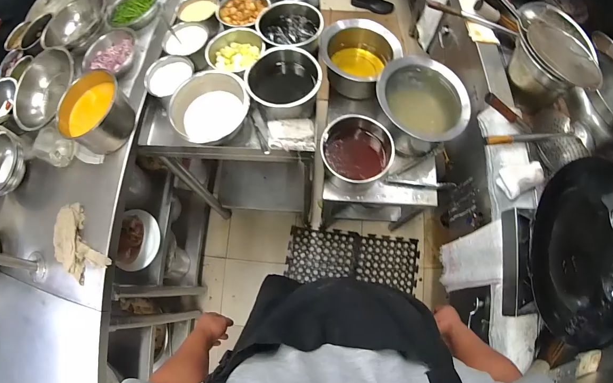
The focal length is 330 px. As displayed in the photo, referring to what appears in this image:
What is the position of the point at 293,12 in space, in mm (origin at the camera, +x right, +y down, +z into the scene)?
(-29, -438, 715)

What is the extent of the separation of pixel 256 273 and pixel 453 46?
1204mm

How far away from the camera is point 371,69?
3.509 ft

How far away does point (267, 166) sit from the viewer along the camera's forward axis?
1289 millimetres

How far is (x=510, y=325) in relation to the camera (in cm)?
58.1

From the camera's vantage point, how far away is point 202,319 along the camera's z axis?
0.636m

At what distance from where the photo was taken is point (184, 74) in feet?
2.435

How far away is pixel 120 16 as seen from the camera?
695mm

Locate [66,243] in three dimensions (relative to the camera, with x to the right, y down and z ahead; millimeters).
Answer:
(-514, 121, 558)

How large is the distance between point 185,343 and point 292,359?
34.5cm

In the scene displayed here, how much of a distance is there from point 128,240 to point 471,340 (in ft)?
2.931

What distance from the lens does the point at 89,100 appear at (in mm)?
641

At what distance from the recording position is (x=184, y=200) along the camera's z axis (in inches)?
51.30

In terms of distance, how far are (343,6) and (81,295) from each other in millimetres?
2044

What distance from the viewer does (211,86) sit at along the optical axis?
25.72 inches

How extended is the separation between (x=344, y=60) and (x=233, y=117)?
0.570m

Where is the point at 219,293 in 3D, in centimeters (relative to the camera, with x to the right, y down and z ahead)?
(-38.1, 45.5, 136.6)

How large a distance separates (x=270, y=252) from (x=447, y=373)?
46.66 inches
